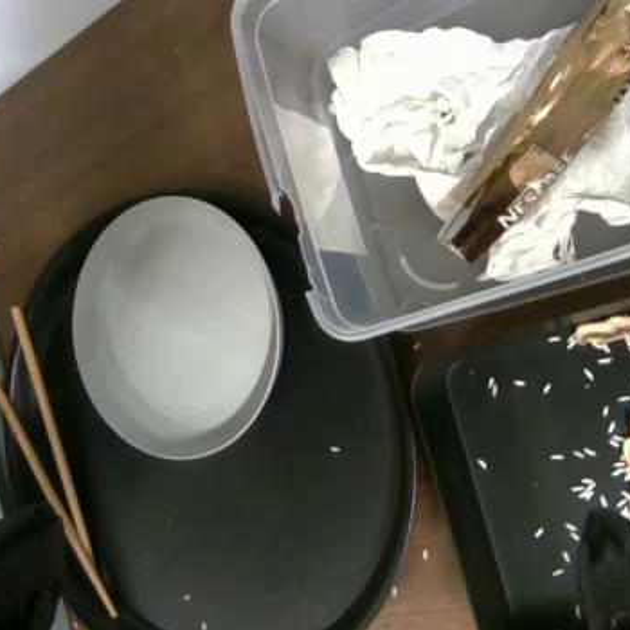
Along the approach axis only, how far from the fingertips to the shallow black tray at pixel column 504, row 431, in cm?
The along-axis distance from the fingertips to the shallow black tray at pixel column 504, row 431 works out to 20.8 cm.

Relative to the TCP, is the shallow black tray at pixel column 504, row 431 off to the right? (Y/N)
Y

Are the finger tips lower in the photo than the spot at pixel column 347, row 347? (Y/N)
Y.

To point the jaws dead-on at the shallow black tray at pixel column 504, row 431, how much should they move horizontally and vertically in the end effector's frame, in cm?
The alignment correction needed for the shallow black tray at pixel column 504, row 431 in the gripper's frame is 10.6 cm right and 12.4 cm down.

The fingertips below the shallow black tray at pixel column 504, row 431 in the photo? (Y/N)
Y.

